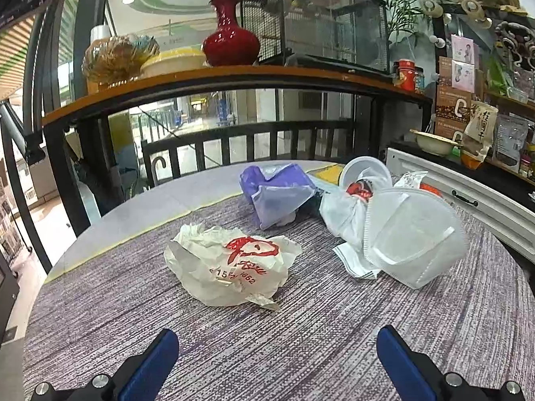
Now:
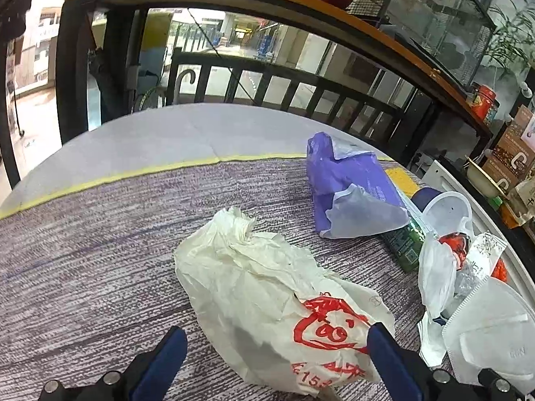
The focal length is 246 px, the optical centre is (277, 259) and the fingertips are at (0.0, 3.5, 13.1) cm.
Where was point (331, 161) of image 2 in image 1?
[262, 182]
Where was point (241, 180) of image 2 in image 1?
[206, 217]
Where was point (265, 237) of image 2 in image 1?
[211, 230]
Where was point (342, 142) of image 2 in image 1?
[268, 166]
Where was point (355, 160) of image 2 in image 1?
[281, 174]
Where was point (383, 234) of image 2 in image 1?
[301, 209]
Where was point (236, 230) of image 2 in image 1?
[192, 231]
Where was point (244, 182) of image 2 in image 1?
[209, 218]
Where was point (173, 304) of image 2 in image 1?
[170, 285]
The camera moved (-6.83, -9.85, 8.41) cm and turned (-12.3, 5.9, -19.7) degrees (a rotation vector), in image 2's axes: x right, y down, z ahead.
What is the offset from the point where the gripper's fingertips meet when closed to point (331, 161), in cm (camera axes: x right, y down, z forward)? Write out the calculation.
In image 1: (262, 182)
Lens distortion: too large to triangulate
Depth by eye ≈ 27.2 cm
Right of the camera ≈ 6.4 cm
Down from the camera ≈ -11.6 cm
Offset = (right, down, depth) - fingertips = (6.4, -11.6, 27.2) - (0.0, 3.5, 13.1) = (6.4, -15.1, 14.1) cm
Between the fingers? no
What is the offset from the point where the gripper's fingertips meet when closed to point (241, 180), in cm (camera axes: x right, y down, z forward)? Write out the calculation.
In image 1: (206, 217)
Lens distortion: small
With the camera's turn undone = (206, 217) rotated by (12.3, -5.9, 19.7) degrees = (202, 129)
Disparity in y = 129 - 180 = -51 px
Pixels from centre = 129 - 259 = -130 px
Depth = (focal length × move down - pixels from centre × move ahead) / disparity = (246 × (-9.85) - (-130) × 8.41) / (-51) = (-2423.1 - (-1093.3)) / (-51) = -1329.8 / (-51) = 26.1 cm
Right of the camera ≈ -4.0 cm
Down from the camera ≈ -8.8 cm
Offset = (right, down, depth) - fingertips = (-4.0, -8.8, 26.1) - (0.0, 3.5, 13.1) = (-4.0, -12.3, 13.0) cm
Between the fingers? no
